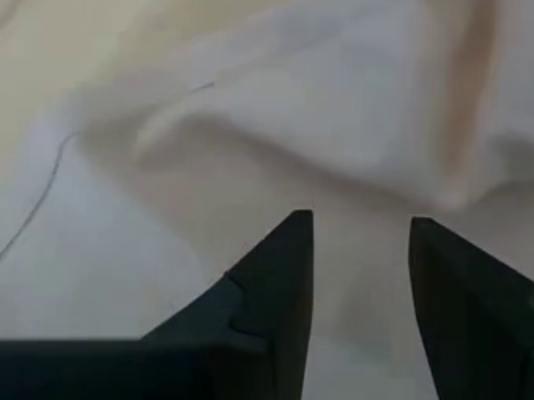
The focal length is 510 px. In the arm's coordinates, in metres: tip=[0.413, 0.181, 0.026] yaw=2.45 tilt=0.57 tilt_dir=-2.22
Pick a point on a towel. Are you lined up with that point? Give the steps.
Towel: pixel (363, 200)
Where the gripper would land: (358, 236)
Error right in the picture: about 0.002 m
Error up in the picture: about 0.009 m
Picture right, in the arm's axes = (cos(yaw), sin(yaw)) = (cos(2.45), sin(2.45)) = (-0.770, 0.638)
Picture up, in the arm's axes = (-sin(yaw), cos(yaw)) = (-0.638, -0.770)
Move = error right * picture right + error up * picture up = 0.002 * (-0.770, 0.638) + 0.009 * (-0.638, -0.770) = (-0.007, -0.006) m
Target = tip + move = (0.413, 0.181) + (-0.007, -0.006) = (0.406, 0.175) m
Length of the move = sqrt((-0.007)^2 + (-0.006)^2) = 0.009 m
Lined up (within 0.02 m)? 0.009 < 0.02, so yes
